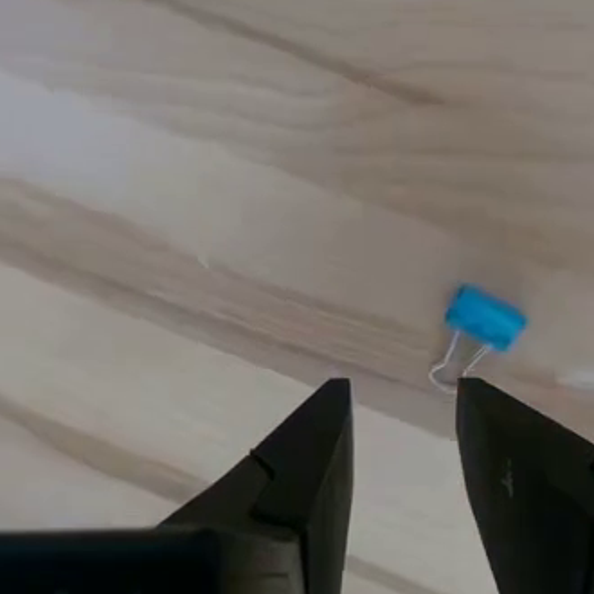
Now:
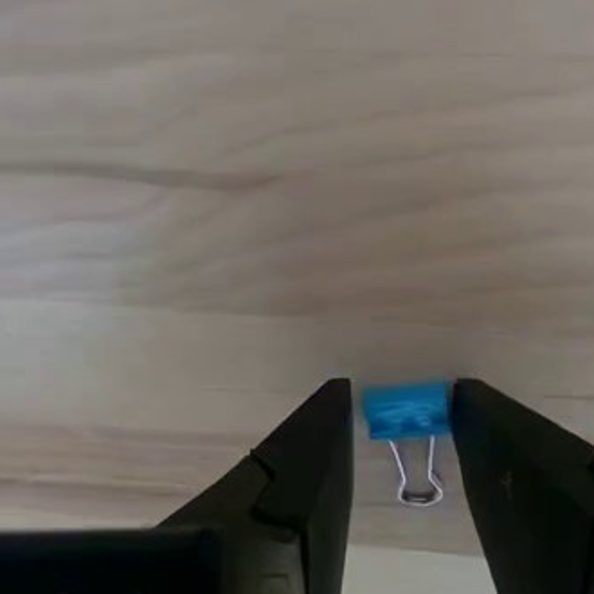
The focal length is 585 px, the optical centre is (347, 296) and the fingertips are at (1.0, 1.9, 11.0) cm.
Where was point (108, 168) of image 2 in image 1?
[310, 52]
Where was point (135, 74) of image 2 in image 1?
out of view
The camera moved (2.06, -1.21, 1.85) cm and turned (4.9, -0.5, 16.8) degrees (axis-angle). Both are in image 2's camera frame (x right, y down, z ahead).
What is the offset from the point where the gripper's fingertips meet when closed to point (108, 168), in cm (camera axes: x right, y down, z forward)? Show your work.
Match in image 1: (310, 52)
Lens distortion: small
Without the rotation = (310, 52) rotated by (-4.9, 0.5, -16.8) degrees = (256, 128)
Disparity in x = 256 − 108 = 148 px
Pixels from centre = 256 − 347 = -91 px
Depth = (focal length × move right − pixels from centre × move ahead) / disparity = (585 × 2.06 − (-91) × 1.85) / 148 = (1205.1 − (-168.35)) / 148 = 1373.45 / 148 = 9.3 cm
Right of the camera = (x − centre x) × depth / focal length = (108 − 347) × 9.3 / 585 = -3.8 cm
Down from the camera = (y − centre y) × depth / focal length = (168 − 296) × 9.3 / 585 = -2.0 cm
From the fingertips = (right, down, depth) − fingertips = (-3.8, -2.0, 9.3) − (1.0, 1.9, 11.0) = (-4.8, -3.9, -1.7) cm
Between the fingers? no
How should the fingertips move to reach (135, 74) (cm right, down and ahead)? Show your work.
Match in image 1: out of view, so can't triangulate
Estimated depth ≈ 9.3 cm
Right of the camera = (x − centre x) × depth / focal length = (135 − 347) × 9.3 / 585 = -3.4 cm
Down from the camera = (y − centre y) × depth / focal length = (74 − 296) × 9.3 / 585 = -3.5 cm
From the fingertips = (right, down, depth) − fingertips = (-3.4, -3.5, 9.3) − (1.0, 1.9, 11.0) = (-4.4, -5.4, -1.7) cm
Between the fingers? no
